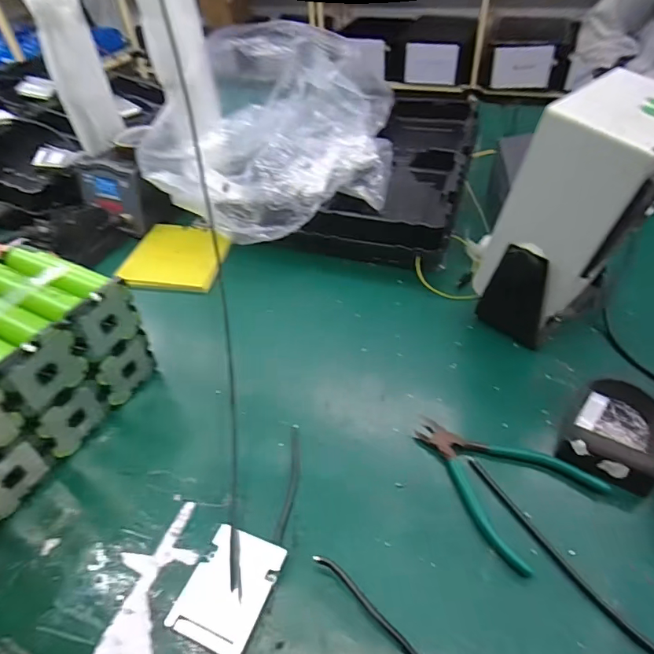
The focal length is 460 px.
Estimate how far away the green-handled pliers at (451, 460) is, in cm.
41.5
